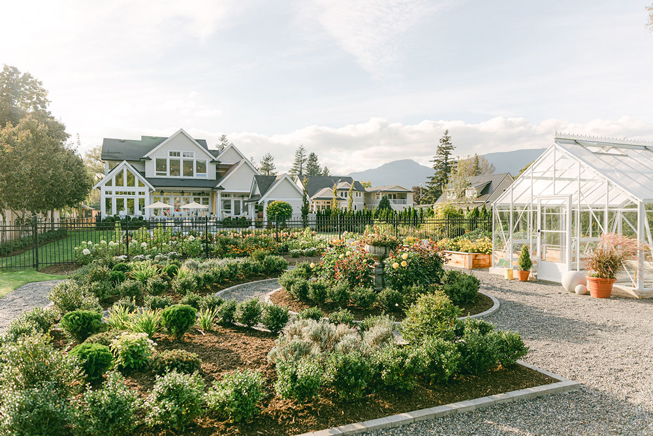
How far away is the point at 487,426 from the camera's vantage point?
3.48 metres

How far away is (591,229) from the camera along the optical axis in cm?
1133

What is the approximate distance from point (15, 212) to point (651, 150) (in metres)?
30.5

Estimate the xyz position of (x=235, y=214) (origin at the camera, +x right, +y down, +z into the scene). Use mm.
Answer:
(-8947, -385, 35719)

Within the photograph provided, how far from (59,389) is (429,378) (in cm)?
371

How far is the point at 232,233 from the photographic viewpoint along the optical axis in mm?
16281

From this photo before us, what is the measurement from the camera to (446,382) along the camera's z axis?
412 centimetres

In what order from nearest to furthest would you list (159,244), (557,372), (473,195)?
(557,372), (159,244), (473,195)

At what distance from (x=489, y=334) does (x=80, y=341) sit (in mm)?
5575

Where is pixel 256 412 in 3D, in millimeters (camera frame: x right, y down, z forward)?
(-646, 1801, 3377)

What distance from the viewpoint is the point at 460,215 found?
2378 cm

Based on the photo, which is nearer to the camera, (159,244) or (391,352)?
(391,352)

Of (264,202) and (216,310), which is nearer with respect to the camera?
(216,310)

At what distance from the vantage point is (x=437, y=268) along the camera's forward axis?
27.5 feet

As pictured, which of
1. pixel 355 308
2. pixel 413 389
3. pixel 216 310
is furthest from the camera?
pixel 355 308

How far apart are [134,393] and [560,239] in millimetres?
12152

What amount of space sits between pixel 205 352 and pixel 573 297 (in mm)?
9207

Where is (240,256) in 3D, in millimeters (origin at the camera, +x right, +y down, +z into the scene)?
(-3352, 1504, 14195)

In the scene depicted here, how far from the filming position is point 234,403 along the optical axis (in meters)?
3.21

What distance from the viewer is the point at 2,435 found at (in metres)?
2.76

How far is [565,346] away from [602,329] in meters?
1.65

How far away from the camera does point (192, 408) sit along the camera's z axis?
3127 mm

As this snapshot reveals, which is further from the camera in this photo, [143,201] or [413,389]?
[143,201]
